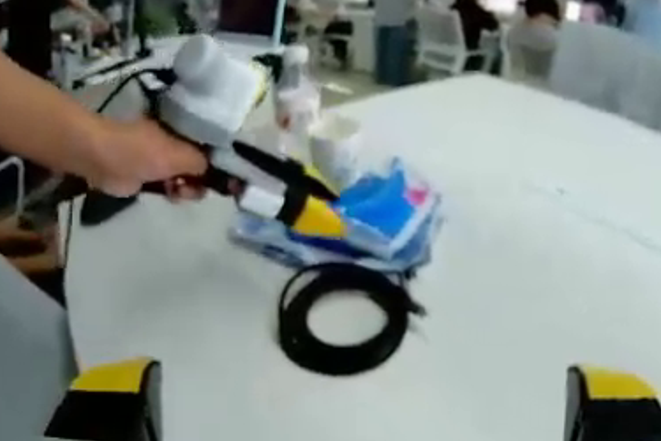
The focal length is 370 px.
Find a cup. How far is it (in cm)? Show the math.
Position in the image: (342, 163)
Edge pixels: (311, 151), (358, 151)
Apparent size = 358 − 311 = 47 px
Real size ≈ 5.9 cm
Depth = focal length × real size ÷ apparent size = 370 × 5.9 ÷ 47 = 46.4 cm
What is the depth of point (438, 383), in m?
0.25
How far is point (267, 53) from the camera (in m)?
0.62
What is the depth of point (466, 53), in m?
2.75
